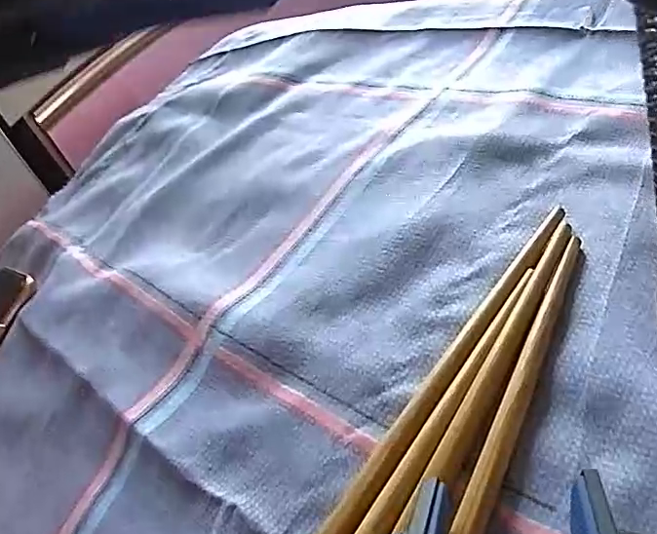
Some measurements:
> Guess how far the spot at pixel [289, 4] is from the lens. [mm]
~777 mm
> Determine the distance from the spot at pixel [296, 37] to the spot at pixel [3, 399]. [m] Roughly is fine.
~0.29 m
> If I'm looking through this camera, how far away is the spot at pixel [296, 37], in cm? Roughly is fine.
~40 cm
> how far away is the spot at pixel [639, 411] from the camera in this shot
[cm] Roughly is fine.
~12 cm
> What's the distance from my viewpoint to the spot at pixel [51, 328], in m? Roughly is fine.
~0.28 m
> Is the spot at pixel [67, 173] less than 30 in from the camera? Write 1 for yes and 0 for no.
1
